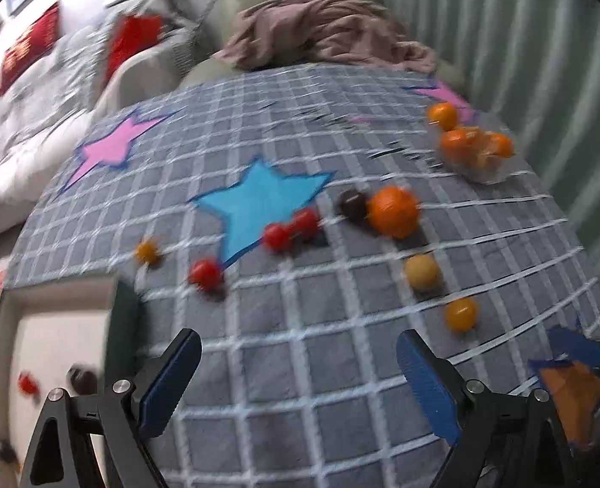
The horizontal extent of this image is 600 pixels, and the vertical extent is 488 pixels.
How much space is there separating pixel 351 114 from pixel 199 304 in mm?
289

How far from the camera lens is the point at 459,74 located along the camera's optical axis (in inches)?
25.78

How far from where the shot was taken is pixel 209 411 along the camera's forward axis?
0.125 metres

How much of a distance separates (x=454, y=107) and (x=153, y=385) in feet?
1.128

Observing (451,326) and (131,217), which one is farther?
(131,217)

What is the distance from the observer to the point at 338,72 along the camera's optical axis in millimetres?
419

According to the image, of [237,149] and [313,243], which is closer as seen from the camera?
[313,243]

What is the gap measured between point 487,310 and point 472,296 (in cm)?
1.7

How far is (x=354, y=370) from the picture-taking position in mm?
139

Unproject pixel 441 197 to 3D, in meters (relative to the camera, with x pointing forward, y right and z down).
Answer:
(0.220, 0.133, -0.046)

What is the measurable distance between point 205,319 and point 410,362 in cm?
12.8

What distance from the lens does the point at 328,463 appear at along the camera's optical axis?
107 millimetres

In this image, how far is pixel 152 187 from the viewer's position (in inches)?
9.67

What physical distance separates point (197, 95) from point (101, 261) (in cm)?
34.8

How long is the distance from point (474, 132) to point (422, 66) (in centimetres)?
67.2

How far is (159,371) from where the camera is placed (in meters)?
0.074

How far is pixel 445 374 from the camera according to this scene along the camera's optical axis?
7.2 cm

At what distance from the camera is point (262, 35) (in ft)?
2.010

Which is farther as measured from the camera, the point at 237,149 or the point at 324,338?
the point at 237,149

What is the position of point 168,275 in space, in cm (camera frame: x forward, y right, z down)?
(18.1, -10.0, 2.3)

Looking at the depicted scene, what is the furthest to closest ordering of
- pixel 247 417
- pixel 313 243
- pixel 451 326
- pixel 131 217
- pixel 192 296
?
1. pixel 131 217
2. pixel 313 243
3. pixel 192 296
4. pixel 451 326
5. pixel 247 417

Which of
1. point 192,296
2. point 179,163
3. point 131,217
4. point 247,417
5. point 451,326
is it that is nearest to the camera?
point 247,417

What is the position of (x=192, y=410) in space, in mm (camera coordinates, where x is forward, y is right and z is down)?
(125, -65, 99)
